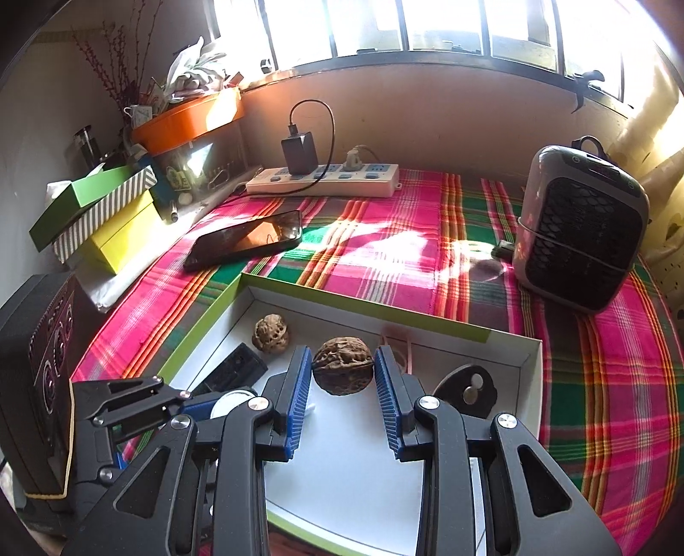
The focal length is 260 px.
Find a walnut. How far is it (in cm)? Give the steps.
Pixel: (343, 363)
Edges: (339, 337), (345, 394)
Apparent span = √((345 − 339)² + (394 − 337)²) = 57 px
Actual span ≈ 2.7 cm
Depth = focal length × actual span ÷ apparent span = 260 × 2.7 ÷ 57 = 12.3 cm
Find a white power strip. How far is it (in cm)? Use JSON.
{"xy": [376, 180], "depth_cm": 34.0}
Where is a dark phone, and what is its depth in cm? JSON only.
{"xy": [267, 236], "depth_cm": 30.3}
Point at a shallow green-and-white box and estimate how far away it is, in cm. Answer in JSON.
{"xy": [345, 497], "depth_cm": 11.7}
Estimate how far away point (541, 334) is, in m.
0.167
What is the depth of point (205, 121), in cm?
38.5
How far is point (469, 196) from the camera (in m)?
0.332
